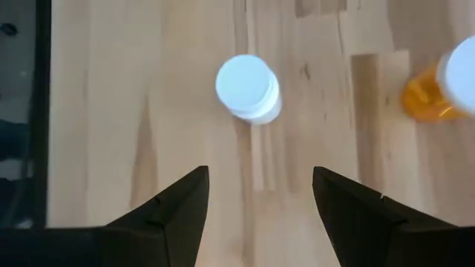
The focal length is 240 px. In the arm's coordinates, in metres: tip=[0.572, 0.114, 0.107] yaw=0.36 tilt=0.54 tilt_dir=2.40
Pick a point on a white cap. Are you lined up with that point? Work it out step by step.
White cap: pixel (456, 71)
Where the gripper would land: (285, 169)
Gap right in the image ≈ 0.097 m
Gap up in the image ≈ 0.054 m
Image right, in the arm's axes = (cos(yaw), sin(yaw)) = (cos(0.36), sin(0.36)) = (0.936, 0.352)
Image up, in the arm's axes = (-sin(yaw), cos(yaw)) = (-0.352, 0.936)
Move = gap right × image right + gap up × image up = 0.097 × (0.936, 0.352) + 0.054 × (-0.352, 0.936) = (0.072, 0.085) m
Goal = tip + move = (0.572, 0.114) + (0.072, 0.085) = (0.644, 0.199) m
Distance to move = √(0.072² + 0.085²) = 0.111 m
Lined up (within 0.02 m)? 0.111 ≥ 0.02, so no
